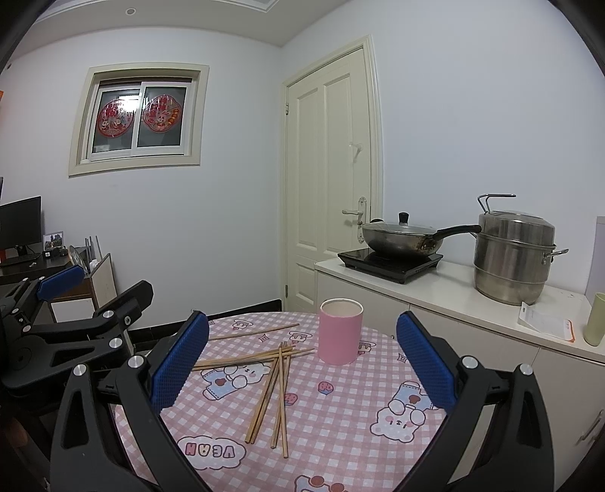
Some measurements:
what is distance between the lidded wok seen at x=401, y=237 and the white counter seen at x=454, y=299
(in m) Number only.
0.26
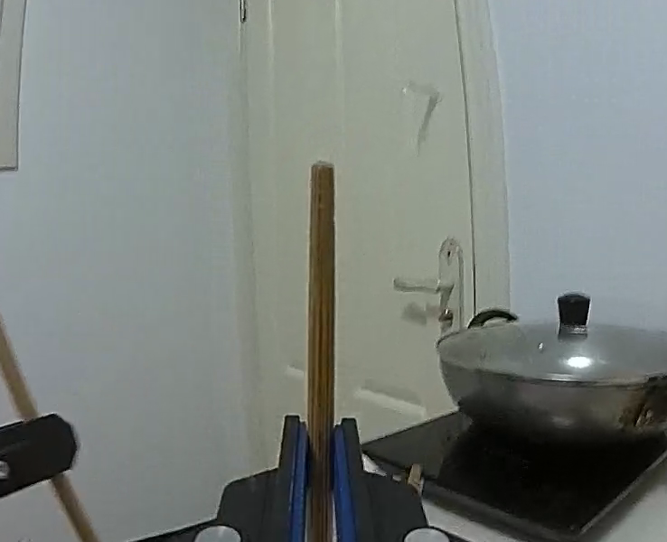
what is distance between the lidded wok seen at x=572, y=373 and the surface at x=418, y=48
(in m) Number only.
0.80
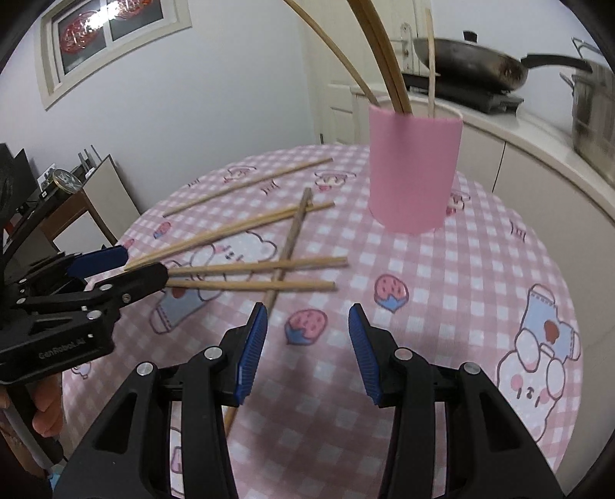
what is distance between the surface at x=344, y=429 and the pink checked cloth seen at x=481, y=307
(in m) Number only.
0.13
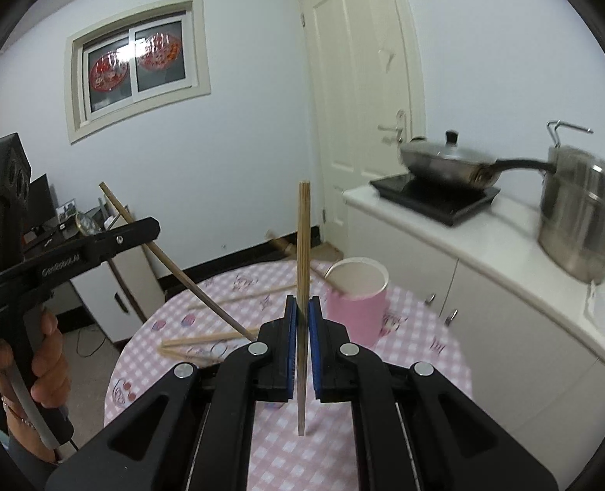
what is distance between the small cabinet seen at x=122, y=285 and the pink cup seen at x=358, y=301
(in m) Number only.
1.11
